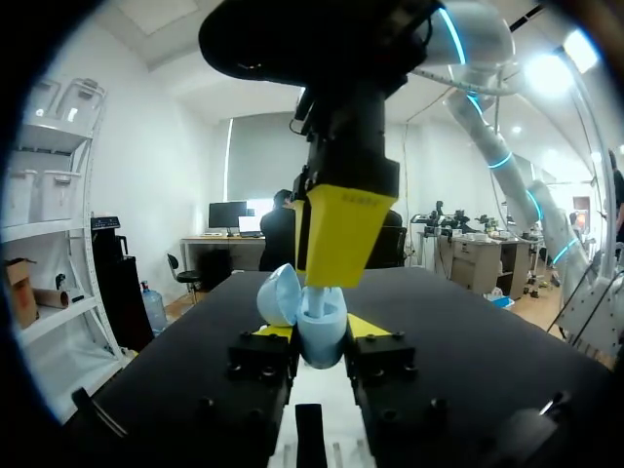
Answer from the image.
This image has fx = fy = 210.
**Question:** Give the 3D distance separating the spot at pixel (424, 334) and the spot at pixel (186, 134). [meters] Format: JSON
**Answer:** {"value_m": 2.86}

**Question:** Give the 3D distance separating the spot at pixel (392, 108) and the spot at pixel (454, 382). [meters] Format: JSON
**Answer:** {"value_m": 3.04}

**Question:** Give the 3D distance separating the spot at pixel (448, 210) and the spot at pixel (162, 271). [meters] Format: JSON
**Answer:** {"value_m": 3.77}

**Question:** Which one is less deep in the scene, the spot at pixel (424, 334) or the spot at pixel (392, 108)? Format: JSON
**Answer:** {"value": "spot at pixel (424, 334)"}

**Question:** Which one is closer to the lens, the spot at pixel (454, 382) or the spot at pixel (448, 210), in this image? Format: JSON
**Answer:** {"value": "spot at pixel (454, 382)"}

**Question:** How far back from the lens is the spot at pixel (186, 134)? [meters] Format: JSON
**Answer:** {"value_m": 1.91}

